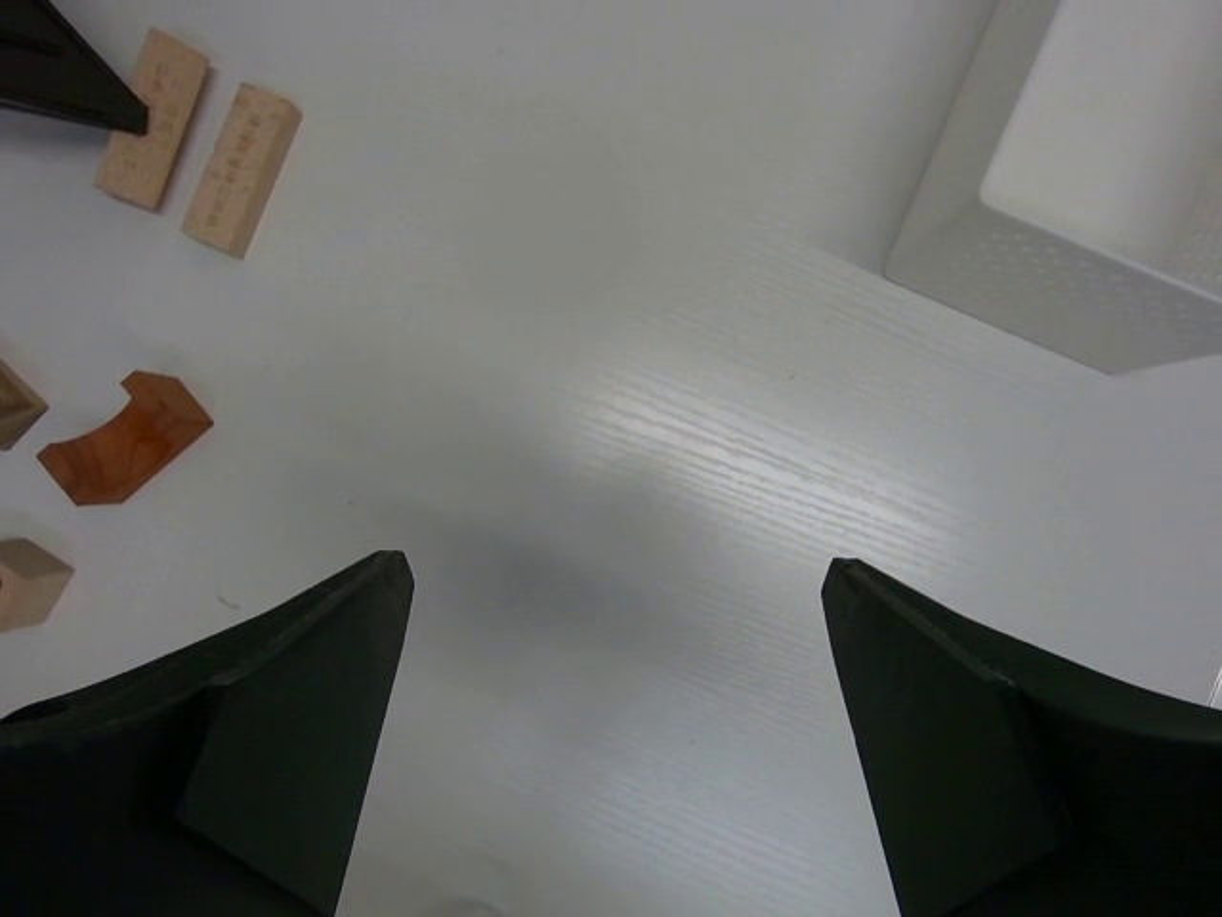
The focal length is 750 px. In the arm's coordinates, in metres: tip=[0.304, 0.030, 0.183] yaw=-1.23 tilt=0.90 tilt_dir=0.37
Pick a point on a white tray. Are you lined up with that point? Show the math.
White tray: pixel (1070, 295)
Where the gripper would land, going straight down: (630, 531)
Gap right in the image ≈ 0.169 m
Gap up in the image ≈ 0.092 m
Image right, in the arm's axes = (cos(yaw), sin(yaw)) = (cos(-1.23), sin(-1.23)) = (0.334, -0.942)
Image up, in the arm's axes = (-sin(yaw), cos(yaw)) = (0.942, 0.334)
Move = gap right * image right + gap up * image up = 0.169 * (0.334, -0.942) + 0.092 * (0.942, 0.334) = (0.143, -0.128) m
New position = tip + move = (0.304, 0.030) + (0.143, -0.128) = (0.447, -0.098) m
Length of the move = sqrt(0.143^2 + (-0.128)^2) = 0.192 m
Lined up (within 0.02 m)? 0.192 >= 0.02, so no
